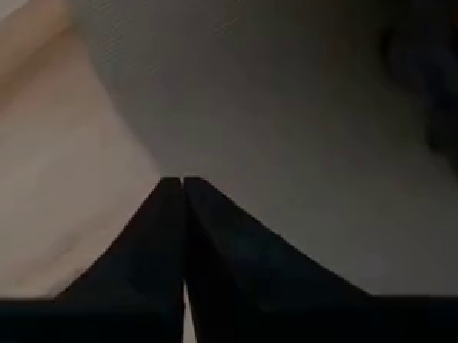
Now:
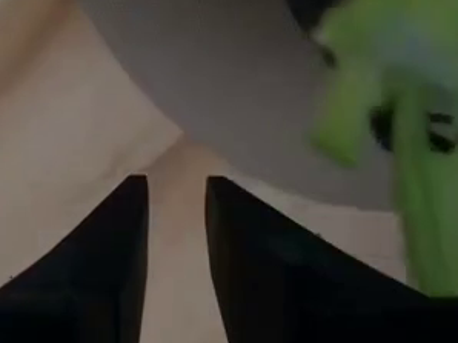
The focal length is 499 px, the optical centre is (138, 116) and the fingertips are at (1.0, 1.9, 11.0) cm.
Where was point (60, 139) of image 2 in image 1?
[6, 208]
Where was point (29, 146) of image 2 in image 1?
out of view
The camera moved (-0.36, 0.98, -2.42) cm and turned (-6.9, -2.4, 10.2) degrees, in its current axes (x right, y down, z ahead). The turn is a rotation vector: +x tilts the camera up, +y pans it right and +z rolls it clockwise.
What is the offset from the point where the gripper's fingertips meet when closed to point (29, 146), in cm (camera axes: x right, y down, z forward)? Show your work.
Match in image 1: out of view, so can't triangulate
Depth by eye ≈ 21.2 cm
Right of the camera = (x - centre x) · depth / focal length = (29 - 138) · 21.2 / 499 = -4.6 cm
Down from the camera = (y - centre y) · depth / focal length = (146 - 116) · 21.2 / 499 = 1.3 cm
From the fingertips = (right, down, depth) - fingertips = (-4.6, 1.3, 21.2) - (1.0, 1.9, 11.0) = (-5.6, -0.6, 10.2) cm
Would the fingertips close on that exact spot? no
